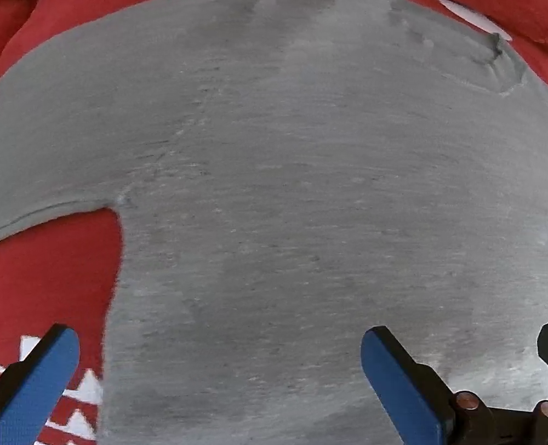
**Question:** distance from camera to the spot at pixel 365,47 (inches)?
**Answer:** The camera is 8 in from the spot at pixel 365,47.

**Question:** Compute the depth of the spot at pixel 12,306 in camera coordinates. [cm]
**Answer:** The spot at pixel 12,306 sits about 15 cm away.

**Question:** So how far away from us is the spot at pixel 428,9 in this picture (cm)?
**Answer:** Its depth is about 23 cm.

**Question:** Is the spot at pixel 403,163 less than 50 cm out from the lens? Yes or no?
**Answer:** yes

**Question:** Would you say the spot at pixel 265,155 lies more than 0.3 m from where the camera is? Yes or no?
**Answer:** no

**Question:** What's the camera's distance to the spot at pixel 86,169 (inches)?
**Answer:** Maybe 6 in.

